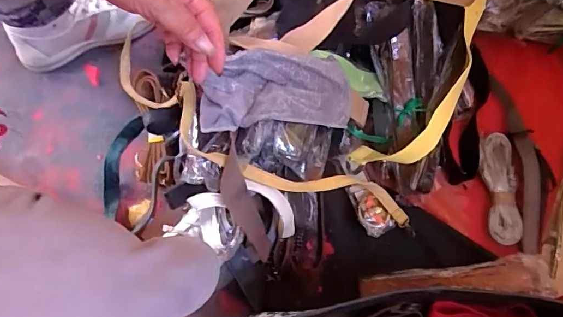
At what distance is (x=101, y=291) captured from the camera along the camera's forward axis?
0.241 meters

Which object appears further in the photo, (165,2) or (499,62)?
(499,62)

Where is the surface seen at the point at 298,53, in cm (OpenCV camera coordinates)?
(2.4, -13.4, 52.5)

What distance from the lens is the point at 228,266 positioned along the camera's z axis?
0.596m

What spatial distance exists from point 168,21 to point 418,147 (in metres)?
0.360

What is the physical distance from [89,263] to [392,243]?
0.501 m

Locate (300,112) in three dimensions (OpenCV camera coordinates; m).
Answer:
(0.027, -0.057, 0.514)

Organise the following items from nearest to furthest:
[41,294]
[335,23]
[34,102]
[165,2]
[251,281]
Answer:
[41,294]
[165,2]
[335,23]
[251,281]
[34,102]

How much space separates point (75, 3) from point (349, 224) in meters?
0.558

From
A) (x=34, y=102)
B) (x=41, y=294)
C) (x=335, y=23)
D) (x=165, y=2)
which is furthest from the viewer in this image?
(x=34, y=102)

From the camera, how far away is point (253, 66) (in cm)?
52.9

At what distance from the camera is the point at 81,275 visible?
233mm

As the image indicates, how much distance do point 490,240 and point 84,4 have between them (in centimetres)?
74.5

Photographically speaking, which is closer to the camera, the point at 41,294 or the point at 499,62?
the point at 41,294

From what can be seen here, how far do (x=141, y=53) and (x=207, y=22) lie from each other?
1.374 ft

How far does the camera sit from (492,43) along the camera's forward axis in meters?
0.648

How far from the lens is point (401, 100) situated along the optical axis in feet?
1.889

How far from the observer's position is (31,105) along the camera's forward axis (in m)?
0.744

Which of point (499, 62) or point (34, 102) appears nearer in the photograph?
point (499, 62)

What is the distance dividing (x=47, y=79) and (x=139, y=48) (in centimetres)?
16.5

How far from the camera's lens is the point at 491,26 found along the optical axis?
25.41 inches

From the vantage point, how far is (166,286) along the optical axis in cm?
31.9

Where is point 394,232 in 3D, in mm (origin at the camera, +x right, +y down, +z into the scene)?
(185, 120, 647)
